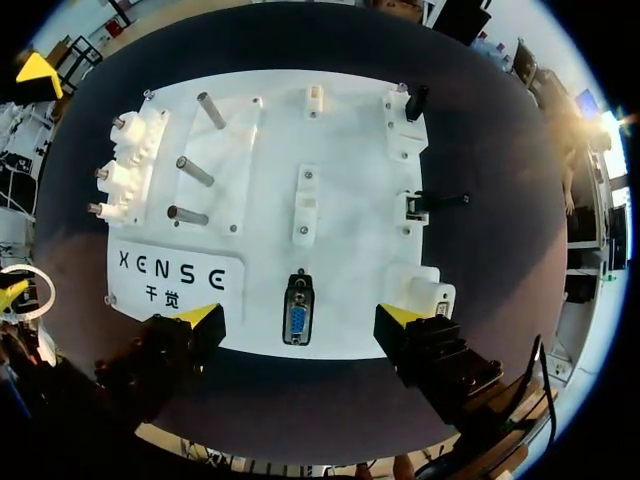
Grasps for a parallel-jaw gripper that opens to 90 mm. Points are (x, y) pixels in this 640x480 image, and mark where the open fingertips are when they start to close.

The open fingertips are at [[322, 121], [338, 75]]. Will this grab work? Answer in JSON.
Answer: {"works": false, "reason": "slips"}

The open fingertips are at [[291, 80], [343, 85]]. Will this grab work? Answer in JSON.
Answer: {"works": false, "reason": "misses"}

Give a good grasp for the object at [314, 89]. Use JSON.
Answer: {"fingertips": [[292, 101], [336, 106]]}

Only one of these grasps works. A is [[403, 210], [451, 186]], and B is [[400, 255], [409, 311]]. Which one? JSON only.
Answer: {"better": "A", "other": "misses"}

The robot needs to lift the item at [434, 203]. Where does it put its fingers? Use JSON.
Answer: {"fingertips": [[426, 176], [444, 229]]}

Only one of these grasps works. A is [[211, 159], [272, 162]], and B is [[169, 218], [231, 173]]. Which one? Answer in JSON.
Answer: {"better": "B", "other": "finger_hits_object"}

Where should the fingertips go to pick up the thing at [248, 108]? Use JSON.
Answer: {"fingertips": [[201, 197], [207, 156]]}

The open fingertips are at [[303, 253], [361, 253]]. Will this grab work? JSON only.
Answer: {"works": false, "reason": "misses"}

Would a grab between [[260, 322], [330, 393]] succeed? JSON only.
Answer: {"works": false, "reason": "slips"}

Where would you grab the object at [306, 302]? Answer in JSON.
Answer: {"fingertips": [[270, 299], [328, 303]]}

